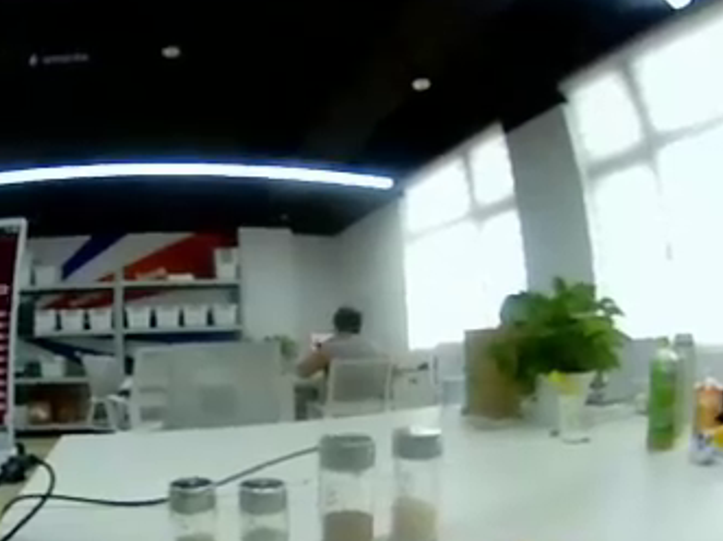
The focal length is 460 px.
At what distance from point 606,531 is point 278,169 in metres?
3.837

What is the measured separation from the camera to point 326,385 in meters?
3.141

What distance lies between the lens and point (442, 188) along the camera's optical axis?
169.29 inches

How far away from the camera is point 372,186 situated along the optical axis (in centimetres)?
498.1

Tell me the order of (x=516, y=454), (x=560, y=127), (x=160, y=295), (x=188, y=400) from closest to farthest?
1. (x=516, y=454)
2. (x=188, y=400)
3. (x=560, y=127)
4. (x=160, y=295)

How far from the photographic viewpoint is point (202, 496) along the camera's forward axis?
1.140ft

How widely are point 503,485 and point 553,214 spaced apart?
9.138ft

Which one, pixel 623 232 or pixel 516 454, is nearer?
pixel 516 454

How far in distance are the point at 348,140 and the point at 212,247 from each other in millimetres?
2404

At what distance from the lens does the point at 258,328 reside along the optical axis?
17.409 feet

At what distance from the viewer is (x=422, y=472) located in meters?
0.428

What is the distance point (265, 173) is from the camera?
3.924 metres

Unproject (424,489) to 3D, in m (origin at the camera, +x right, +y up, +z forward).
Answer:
(0.074, -0.217, 0.426)

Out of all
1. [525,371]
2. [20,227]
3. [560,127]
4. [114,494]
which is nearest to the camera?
[20,227]

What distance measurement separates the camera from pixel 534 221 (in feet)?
10.539

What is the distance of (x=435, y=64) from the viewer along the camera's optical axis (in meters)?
2.888

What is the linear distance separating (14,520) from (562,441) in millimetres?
1012

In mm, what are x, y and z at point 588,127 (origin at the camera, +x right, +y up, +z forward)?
(1585, 1017, 2747)

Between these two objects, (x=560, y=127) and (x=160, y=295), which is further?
(x=160, y=295)

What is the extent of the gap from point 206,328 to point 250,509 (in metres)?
4.988

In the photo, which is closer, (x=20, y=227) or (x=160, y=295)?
(x=20, y=227)

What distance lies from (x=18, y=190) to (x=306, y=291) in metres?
3.633

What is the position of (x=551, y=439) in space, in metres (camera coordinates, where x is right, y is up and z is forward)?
(0.440, -0.343, 0.906)
